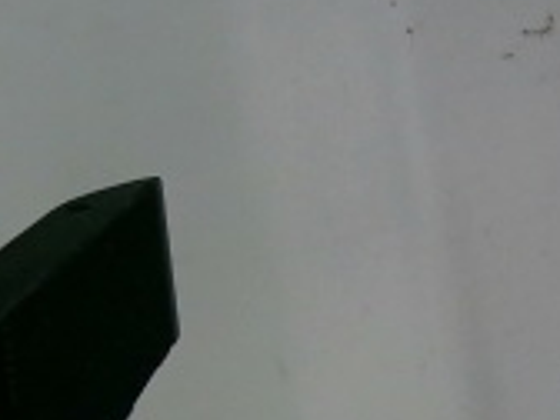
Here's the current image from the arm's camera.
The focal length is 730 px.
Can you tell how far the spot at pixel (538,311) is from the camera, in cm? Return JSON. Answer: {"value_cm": 27.1}
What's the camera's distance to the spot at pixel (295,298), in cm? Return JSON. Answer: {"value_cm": 28.7}
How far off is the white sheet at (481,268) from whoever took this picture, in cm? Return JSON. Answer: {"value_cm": 27.6}
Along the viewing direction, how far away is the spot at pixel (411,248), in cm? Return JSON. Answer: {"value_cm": 28.1}
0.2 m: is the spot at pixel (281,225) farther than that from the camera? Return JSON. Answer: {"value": true}
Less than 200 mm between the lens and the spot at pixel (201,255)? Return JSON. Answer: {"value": false}
